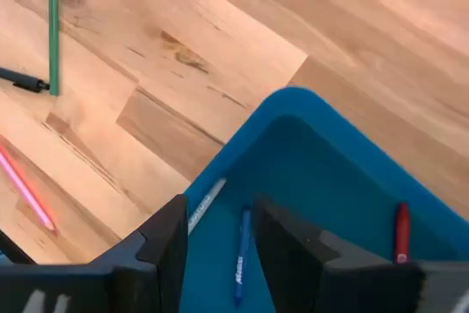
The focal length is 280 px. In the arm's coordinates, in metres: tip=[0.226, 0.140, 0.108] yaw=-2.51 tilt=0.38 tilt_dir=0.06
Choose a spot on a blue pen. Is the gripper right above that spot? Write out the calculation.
Blue pen: at (246, 216)
Spot straight below the gripper: (260, 159)
Gap right in the image ≈ -0.009 m
Gap up in the image ≈ -0.046 m
Image right, in the arm's axes = (cos(yaw), sin(yaw)) = (cos(-2.51), sin(-2.51)) = (-0.807, -0.590)
Image up, in the arm's axes = (-sin(yaw), cos(yaw)) = (0.590, -0.807)
Move = gap right * image right + gap up * image up = -0.009 * (-0.807, -0.590) + (-0.046) * (0.590, -0.807) = (-0.020, 0.042) m
Goal = tip + move = (0.226, 0.140) + (-0.020, 0.042) = (0.206, 0.182) m
Distance to move = sqrt((-0.020)^2 + 0.042^2) = 0.047 m
Lined up (within 0.02 m)? 0.047 >= 0.02, so no
